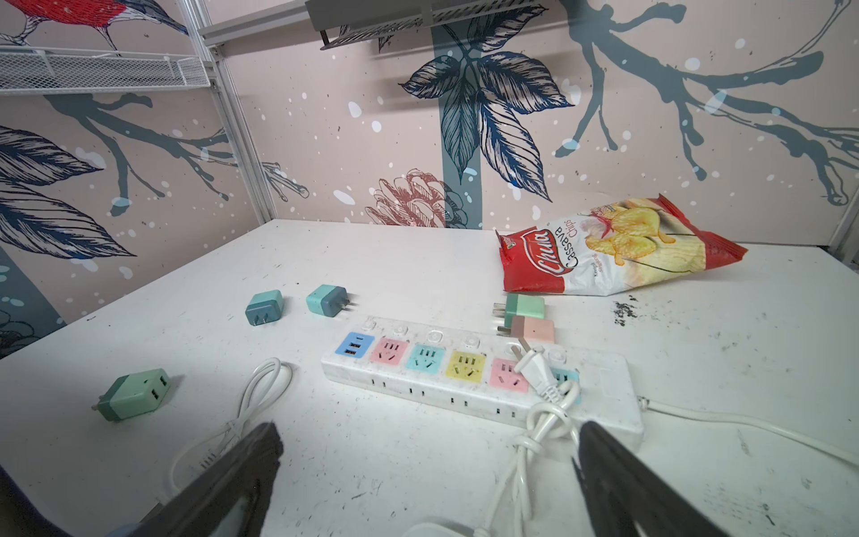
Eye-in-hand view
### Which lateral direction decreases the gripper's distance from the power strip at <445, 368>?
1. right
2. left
1

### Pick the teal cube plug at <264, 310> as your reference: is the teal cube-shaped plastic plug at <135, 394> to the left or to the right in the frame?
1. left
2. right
1

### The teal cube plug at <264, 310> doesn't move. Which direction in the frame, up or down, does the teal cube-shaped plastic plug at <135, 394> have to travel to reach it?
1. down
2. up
2

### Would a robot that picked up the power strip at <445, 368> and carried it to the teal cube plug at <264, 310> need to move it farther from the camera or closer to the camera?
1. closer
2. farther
2

